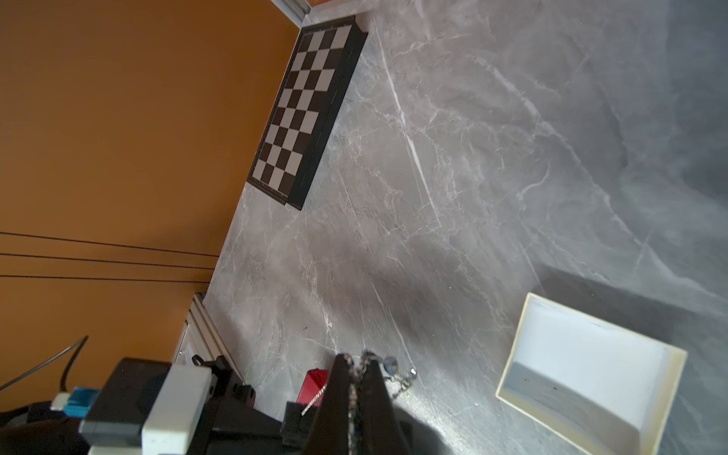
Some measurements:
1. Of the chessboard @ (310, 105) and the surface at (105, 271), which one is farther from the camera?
Looks like the surface at (105, 271).
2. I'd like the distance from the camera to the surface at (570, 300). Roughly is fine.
I'd estimate 217 millimetres.
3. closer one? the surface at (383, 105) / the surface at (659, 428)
The nearer one is the surface at (659, 428).
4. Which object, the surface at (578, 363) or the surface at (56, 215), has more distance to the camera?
The surface at (56, 215) is more distant.
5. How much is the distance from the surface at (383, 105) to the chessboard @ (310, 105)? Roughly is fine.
My estimate is 134 millimetres.
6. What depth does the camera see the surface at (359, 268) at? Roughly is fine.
360 millimetres.
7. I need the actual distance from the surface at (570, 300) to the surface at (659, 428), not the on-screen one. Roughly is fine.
Best guess: 86 millimetres.
